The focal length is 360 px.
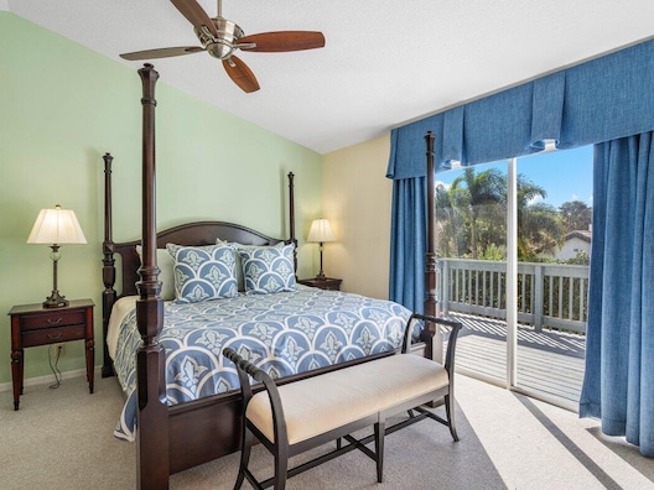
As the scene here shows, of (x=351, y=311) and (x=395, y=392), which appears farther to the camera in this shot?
(x=351, y=311)

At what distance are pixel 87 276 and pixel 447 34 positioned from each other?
3.63 meters

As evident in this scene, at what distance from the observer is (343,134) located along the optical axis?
4268 millimetres

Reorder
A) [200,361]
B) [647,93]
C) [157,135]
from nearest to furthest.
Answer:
[200,361]
[647,93]
[157,135]

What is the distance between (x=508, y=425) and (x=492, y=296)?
1.26 m

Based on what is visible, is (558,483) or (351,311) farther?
(351,311)

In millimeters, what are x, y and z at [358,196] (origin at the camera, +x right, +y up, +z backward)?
(387, 604, -4462)

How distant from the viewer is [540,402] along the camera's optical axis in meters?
2.87

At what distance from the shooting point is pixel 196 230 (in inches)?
152

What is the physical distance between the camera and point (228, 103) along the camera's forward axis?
13.1ft

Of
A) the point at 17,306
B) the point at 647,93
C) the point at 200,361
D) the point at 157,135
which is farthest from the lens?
the point at 157,135

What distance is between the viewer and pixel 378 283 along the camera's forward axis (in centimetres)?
424

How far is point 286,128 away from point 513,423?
145 inches

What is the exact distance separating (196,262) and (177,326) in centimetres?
110

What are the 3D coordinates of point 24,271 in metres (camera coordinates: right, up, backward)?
(-2.65, -0.23, -3.15)

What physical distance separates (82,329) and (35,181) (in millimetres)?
1396

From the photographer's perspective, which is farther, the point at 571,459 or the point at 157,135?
the point at 157,135

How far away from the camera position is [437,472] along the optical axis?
2006 millimetres

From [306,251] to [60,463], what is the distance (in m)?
3.32

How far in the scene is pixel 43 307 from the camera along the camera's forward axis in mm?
2924

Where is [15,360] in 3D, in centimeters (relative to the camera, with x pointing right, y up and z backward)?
(-234, -87, -271)

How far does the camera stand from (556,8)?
80.3 inches

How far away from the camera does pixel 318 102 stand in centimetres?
358
